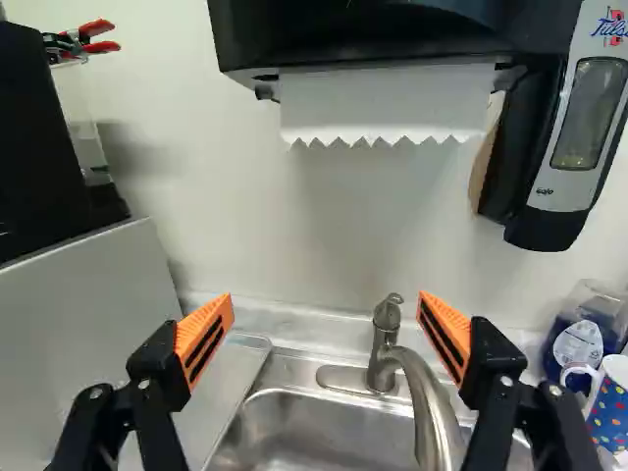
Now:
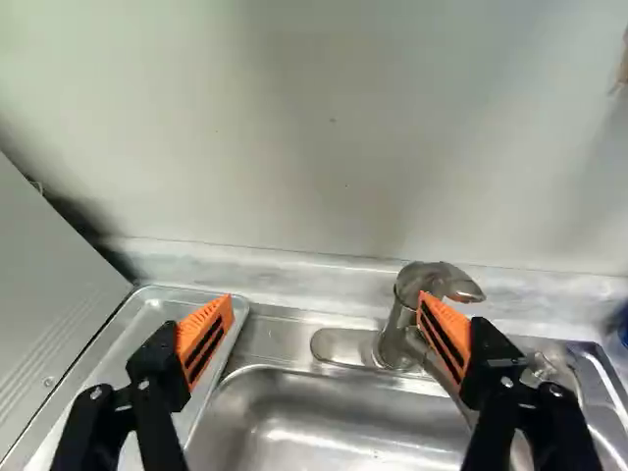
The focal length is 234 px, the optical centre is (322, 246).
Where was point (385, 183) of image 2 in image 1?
[367, 259]
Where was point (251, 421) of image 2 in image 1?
[259, 454]
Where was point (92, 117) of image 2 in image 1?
[210, 215]
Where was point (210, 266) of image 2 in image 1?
[247, 313]
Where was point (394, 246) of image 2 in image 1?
[377, 302]
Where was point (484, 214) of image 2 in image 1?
[427, 280]
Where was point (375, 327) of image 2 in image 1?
[363, 365]
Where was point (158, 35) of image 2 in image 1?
[262, 186]
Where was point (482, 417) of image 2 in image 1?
on the gripper
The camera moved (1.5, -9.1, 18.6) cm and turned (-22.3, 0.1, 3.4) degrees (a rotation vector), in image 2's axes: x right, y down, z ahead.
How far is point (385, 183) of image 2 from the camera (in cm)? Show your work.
Match in image 1: (367, 259)
Lens distortion: small
With the camera's turn undone = (367, 259) rotated by (22.3, -0.1, -3.4) degrees = (367, 162)
Shift in y = 162 − 183 = -21 px
Pixels from centre = 162 − 246 = -84 px
Depth = (focal length × move down − pixels from centre × move ahead) ÷ shift = (234 × (-9.1) − (-84) × 18.6) ÷ (-21) = (-2129.4 − (-1562.4)) ÷ (-21) = -567 ÷ (-21) = 27.0 cm
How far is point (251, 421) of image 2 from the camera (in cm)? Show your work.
Match in image 1: (259, 454)
Lens distortion: small
With the camera's turn undone = (259, 454) rotated by (22.3, -0.1, -3.4) degrees = (279, 331)
Shift in y = 331 − 421 = -90 px
Pixels from centre = 331 − 246 = 85 px
Depth = (focal length × move down − pixels from centre × move ahead) ÷ shift = (234 × (-9.1) − 85 × 18.6) ÷ (-90) = (-2129.4 − 1581) ÷ (-90) = -3710.4 ÷ (-90) = 41.2 cm
